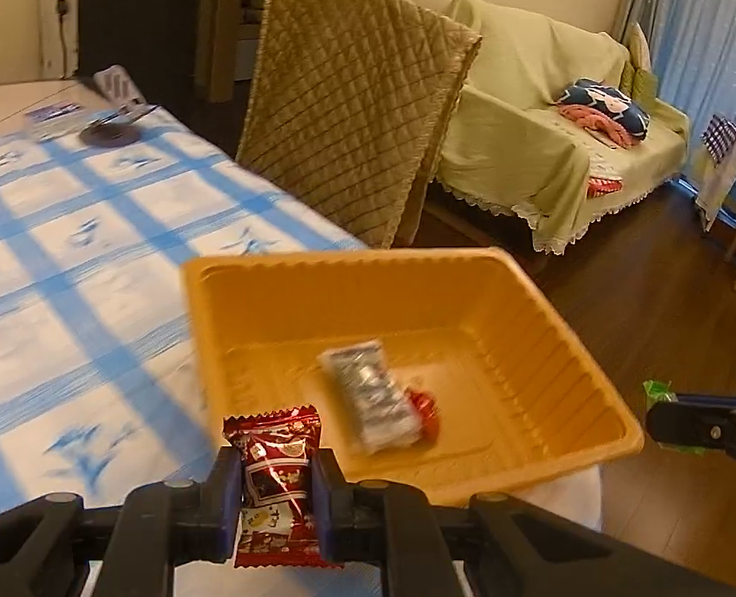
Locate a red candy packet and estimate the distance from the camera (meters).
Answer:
[277, 486], 0.142 meters

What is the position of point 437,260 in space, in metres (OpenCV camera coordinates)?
(0.056, -0.031, 0.436)

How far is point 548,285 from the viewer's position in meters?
2.082

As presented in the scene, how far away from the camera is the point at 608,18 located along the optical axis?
11.240 ft

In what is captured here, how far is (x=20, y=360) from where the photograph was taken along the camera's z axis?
330 millimetres

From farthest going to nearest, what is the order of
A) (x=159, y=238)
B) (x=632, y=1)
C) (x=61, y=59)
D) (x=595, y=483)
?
(x=632, y=1) > (x=61, y=59) > (x=159, y=238) > (x=595, y=483)

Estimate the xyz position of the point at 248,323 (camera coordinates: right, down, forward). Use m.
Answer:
(-0.087, 0.018, 0.390)

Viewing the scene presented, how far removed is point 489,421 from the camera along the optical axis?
1.307 ft

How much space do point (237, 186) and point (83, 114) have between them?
0.931ft

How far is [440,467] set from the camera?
0.355 metres

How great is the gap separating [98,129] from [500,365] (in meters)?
0.588

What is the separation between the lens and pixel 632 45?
3.536 meters

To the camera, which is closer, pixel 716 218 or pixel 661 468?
pixel 661 468

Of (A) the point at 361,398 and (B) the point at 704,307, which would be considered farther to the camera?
(B) the point at 704,307

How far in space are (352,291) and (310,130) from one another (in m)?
0.691

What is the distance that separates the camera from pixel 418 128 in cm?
89.9

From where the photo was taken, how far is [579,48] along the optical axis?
2763 millimetres

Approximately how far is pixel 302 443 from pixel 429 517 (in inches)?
2.81
